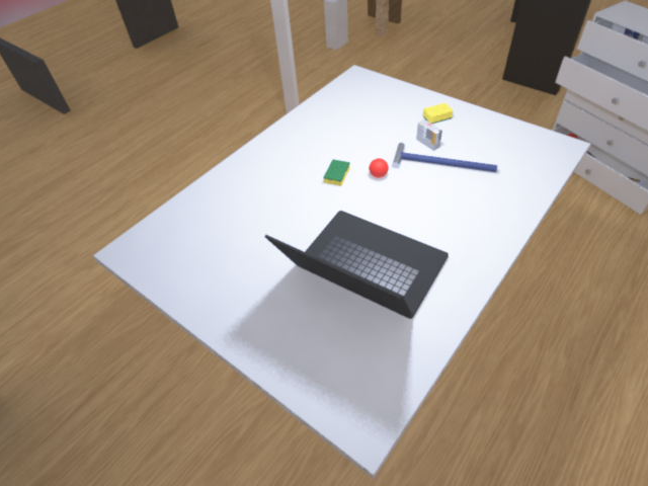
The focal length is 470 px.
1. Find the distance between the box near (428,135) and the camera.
About 158 cm
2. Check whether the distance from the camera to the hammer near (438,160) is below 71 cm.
No
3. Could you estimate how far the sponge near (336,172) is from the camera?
About 152 cm
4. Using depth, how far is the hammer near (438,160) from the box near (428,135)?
About 11 cm
